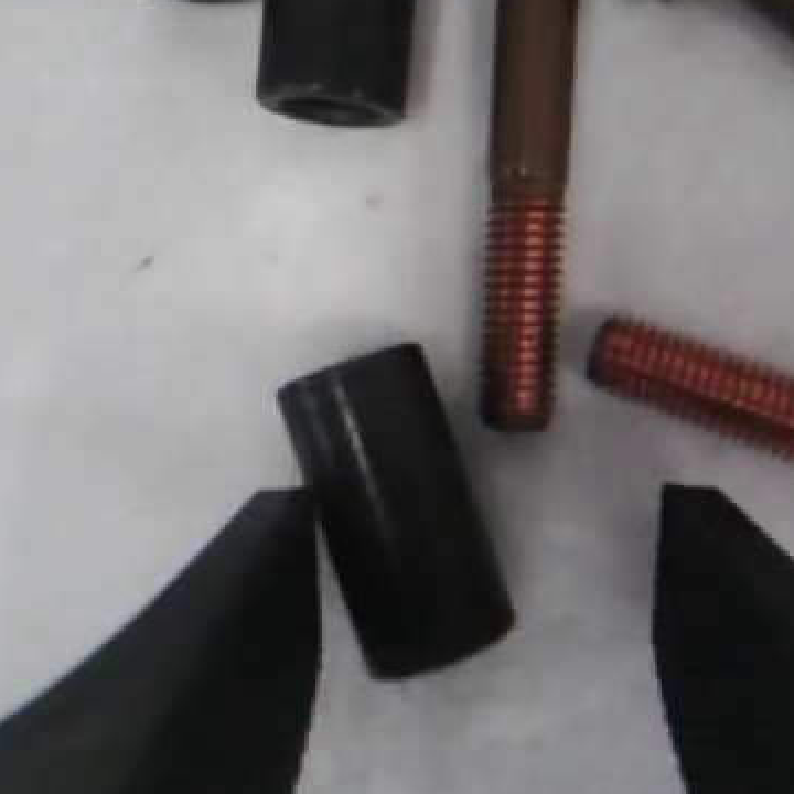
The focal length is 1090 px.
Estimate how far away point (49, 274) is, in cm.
14.3
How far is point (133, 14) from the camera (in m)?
0.145
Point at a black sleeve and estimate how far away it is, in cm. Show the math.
Pixel: (395, 512)
Edge pixels: (346, 363), (450, 665)
Size in the image = √((450 - 346)² + (665 - 363)²) = 319 px
Real size ≈ 3.4 cm
Distance = focal length × real size / size in the image = 1090 × 3.4 / 319 = 11.6 cm
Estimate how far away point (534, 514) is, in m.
0.136
